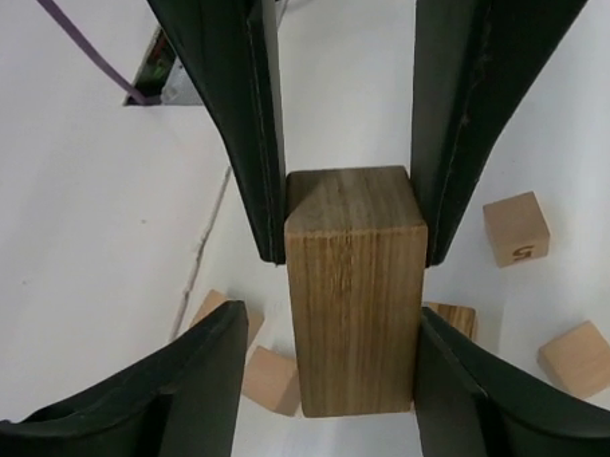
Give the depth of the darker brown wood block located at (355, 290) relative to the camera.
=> 4.6 inches
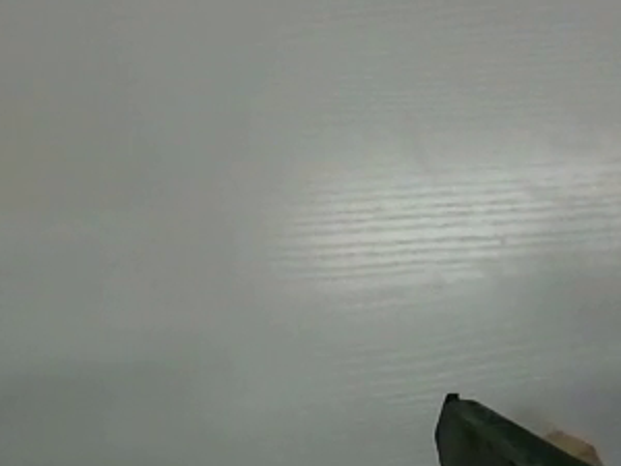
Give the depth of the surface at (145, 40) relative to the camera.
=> 12.9 inches
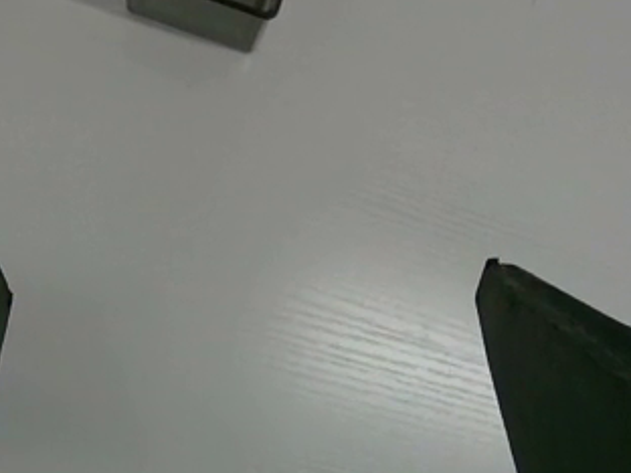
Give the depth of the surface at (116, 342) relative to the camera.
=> 15.5 inches
